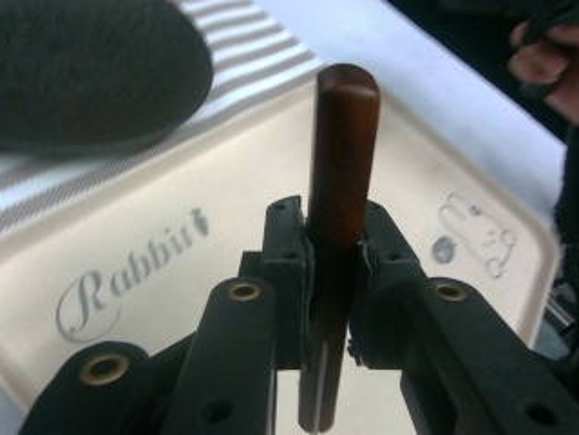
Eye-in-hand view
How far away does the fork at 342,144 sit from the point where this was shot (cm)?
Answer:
7.9 cm
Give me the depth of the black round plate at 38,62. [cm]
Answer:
25.9 cm
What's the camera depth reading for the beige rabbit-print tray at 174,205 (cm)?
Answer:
24.6 cm
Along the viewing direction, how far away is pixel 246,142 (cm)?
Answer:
30.0 cm
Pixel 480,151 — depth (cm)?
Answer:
42.9 cm
